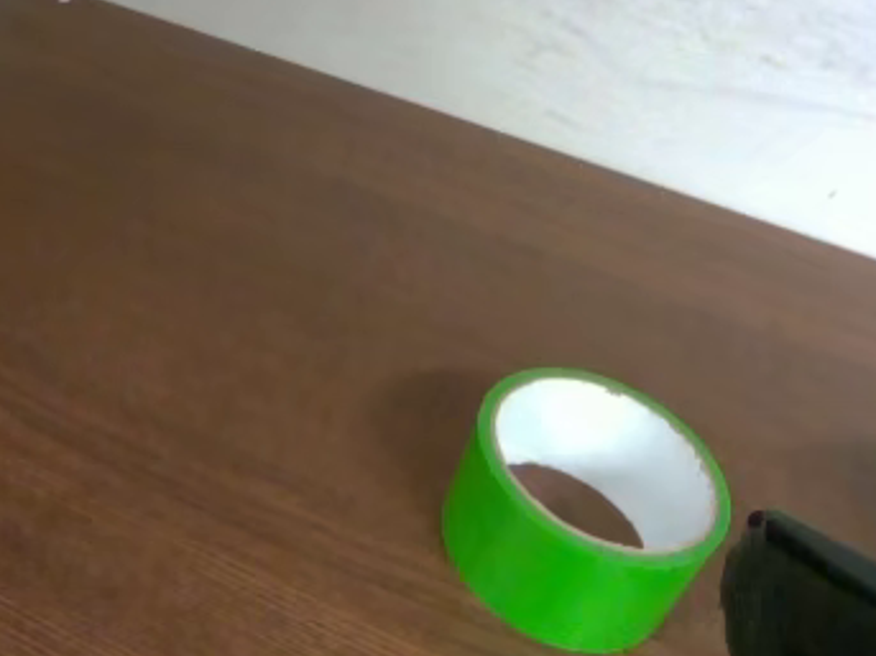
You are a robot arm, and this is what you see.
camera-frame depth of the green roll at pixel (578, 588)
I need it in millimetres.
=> 261 mm
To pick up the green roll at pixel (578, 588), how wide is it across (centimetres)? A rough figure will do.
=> 8 cm
